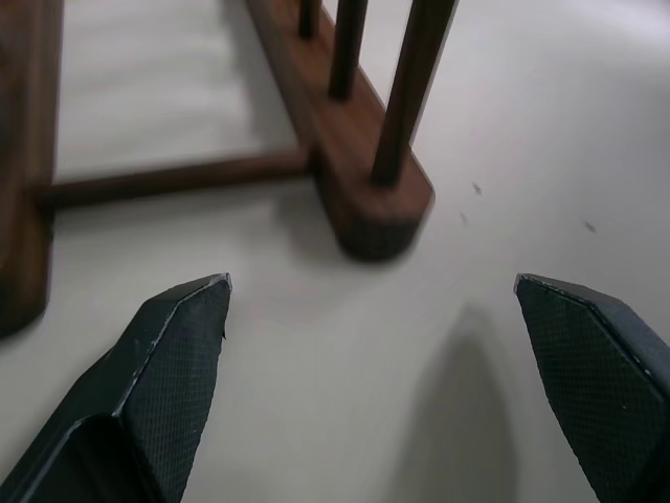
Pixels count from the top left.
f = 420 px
Relative to the camera, is the spot at <44, 437> nearer than the spot at <231, 30>?
Answer:
Yep
What's the camera's distance to the spot at <133, 443>?
Answer:
It's roughly 5.7 cm from the lens.
Give me the direct distance from the spot at <410, 296> to the spot at <489, 486>.
Answer:
About 5.0 cm, straight-line.
The spot at <489, 486> is how far from the camera?
Answer:
Estimated at 8.9 cm.
Next, the distance between the spot at <44, 437> and the spot at <133, 443>.
Answer:
The distance is about 1.1 cm.
Any idea how far the spot at <231, 30> is from the spot at <510, 427>?
Answer:
Straight line: 19.9 cm.
